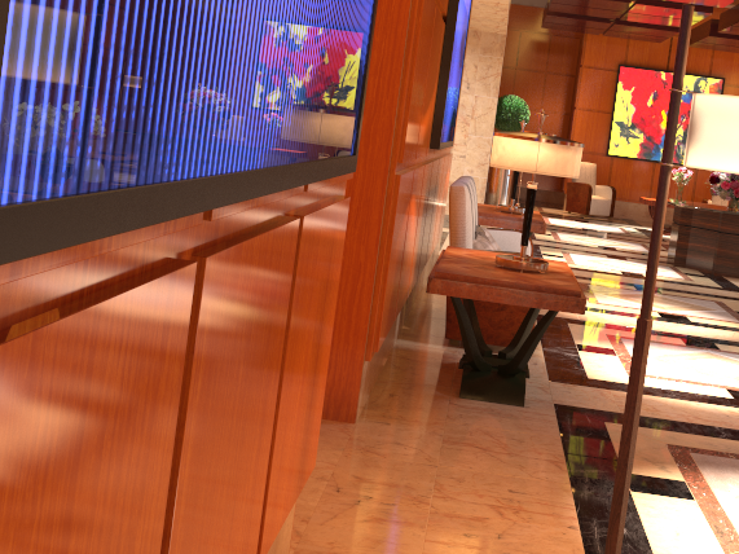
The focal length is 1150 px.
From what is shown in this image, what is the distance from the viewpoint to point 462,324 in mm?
5532

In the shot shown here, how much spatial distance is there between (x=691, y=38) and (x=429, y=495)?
1722 cm

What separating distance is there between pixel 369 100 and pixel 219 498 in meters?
2.92

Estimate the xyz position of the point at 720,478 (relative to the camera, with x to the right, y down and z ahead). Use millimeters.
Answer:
(1420, 813, 4662)

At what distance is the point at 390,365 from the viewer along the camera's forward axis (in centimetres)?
602

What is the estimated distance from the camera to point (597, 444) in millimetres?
4956

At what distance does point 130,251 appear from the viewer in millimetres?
1332

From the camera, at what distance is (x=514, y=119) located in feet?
61.6

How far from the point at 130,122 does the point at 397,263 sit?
14.1ft

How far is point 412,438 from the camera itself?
472 centimetres

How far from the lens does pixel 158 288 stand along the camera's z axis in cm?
139

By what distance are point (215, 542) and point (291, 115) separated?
731 mm

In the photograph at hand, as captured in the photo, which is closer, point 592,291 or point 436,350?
point 436,350

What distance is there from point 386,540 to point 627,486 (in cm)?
85

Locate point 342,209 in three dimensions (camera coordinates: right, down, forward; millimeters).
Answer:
(-71, -178, 3004)

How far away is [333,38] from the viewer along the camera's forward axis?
2.09m

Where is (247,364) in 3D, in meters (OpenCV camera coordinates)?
(-0.21, 0.15, 2.03)

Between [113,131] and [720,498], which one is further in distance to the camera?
[720,498]

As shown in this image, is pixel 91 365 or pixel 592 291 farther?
pixel 592 291

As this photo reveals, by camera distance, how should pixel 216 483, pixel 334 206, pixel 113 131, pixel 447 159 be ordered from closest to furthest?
1. pixel 113 131
2. pixel 216 483
3. pixel 334 206
4. pixel 447 159

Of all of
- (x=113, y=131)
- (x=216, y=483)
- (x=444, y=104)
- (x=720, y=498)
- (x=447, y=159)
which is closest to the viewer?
(x=113, y=131)

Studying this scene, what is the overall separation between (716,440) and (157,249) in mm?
4325

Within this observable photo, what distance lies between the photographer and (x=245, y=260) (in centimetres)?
187
